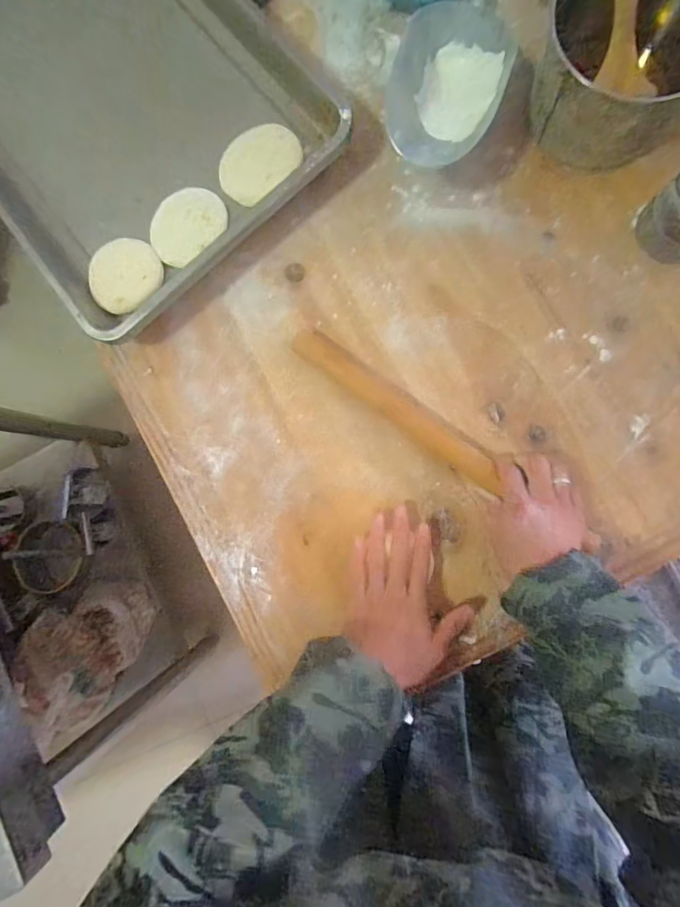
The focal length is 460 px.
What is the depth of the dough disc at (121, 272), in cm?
56.1
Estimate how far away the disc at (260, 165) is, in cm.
57.4
